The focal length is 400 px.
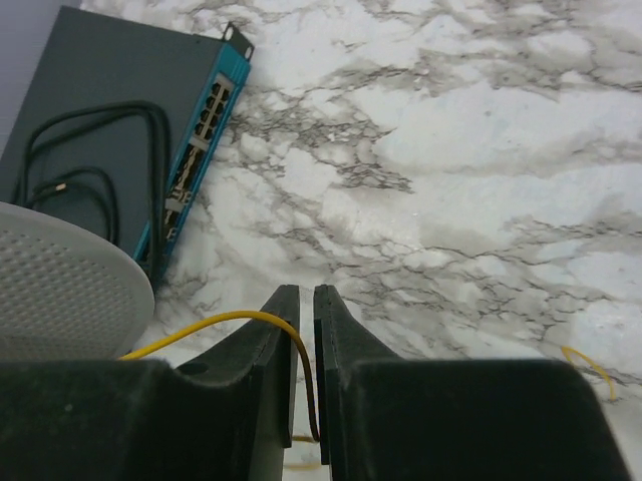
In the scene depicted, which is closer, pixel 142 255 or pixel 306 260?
pixel 306 260

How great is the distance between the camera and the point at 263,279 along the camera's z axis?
1.193 feet

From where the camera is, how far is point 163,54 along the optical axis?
0.396 meters

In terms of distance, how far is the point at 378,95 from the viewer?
0.341m

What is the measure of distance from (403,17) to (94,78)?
0.341m

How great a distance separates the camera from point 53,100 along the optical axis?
46.4 centimetres

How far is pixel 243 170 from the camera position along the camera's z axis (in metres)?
0.390

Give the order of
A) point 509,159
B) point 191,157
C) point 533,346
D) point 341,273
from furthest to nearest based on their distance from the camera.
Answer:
point 191,157 > point 341,273 > point 509,159 > point 533,346

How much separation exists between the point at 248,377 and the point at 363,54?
0.348m

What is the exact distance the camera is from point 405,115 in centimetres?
32.8

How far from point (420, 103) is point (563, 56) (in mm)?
105

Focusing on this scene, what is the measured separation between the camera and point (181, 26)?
45.7cm

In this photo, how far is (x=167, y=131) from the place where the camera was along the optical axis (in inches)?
14.92

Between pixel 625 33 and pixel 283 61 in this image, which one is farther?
pixel 283 61

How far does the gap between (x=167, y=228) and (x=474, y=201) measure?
286 millimetres

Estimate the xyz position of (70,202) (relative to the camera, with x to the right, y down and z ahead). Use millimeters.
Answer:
(-276, -43, 426)

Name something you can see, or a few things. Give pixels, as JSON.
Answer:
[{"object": "yellow cable", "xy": [215, 319]}]

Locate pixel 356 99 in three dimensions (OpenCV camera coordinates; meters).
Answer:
(0.029, -0.127, 0.349)
